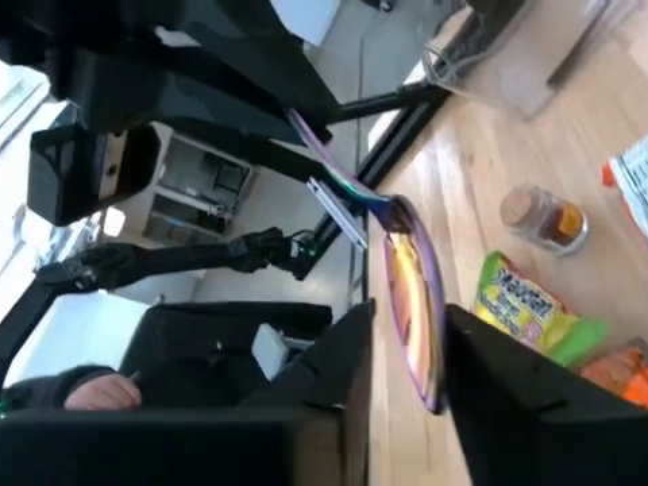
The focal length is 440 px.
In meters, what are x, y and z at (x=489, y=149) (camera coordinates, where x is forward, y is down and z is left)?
(0.470, -0.104, -0.183)

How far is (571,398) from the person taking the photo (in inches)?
2.26

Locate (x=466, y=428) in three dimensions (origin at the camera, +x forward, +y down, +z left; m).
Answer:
(0.083, 0.036, -0.028)

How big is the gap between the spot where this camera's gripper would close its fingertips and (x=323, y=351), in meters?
0.04

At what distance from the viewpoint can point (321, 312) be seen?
1624mm

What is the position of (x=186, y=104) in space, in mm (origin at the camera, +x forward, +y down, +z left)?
(152, -47, 46)

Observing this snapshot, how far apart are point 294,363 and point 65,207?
0.488 ft

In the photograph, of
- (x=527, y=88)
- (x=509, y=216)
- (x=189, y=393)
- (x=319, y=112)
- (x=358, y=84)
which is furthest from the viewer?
(x=358, y=84)

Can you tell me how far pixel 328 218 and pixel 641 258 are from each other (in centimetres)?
64.1

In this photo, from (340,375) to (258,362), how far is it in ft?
4.38

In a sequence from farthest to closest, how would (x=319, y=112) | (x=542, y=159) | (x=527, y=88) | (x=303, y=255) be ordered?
1. (x=303, y=255)
2. (x=527, y=88)
3. (x=542, y=159)
4. (x=319, y=112)

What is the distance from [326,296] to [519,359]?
10.070 ft

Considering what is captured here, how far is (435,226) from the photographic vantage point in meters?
0.52

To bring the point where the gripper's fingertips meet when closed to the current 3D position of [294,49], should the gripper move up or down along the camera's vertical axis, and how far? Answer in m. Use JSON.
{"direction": "up", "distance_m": 0.083}

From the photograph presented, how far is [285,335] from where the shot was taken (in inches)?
54.05

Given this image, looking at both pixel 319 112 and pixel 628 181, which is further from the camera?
pixel 628 181

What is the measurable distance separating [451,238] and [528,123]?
0.468ft

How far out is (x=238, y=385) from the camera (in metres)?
1.36

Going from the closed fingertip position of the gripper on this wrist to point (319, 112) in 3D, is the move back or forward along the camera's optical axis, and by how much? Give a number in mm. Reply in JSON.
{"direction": "forward", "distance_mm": 36}

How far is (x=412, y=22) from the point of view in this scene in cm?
329.8

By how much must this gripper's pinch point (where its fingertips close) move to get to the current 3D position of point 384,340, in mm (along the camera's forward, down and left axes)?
(435, 103, -56)

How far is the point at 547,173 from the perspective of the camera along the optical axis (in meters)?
0.37

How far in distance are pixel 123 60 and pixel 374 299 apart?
500mm

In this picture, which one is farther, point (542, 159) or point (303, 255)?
point (303, 255)

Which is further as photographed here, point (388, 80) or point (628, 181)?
point (388, 80)

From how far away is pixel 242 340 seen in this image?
1379mm

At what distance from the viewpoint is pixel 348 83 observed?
4.14m
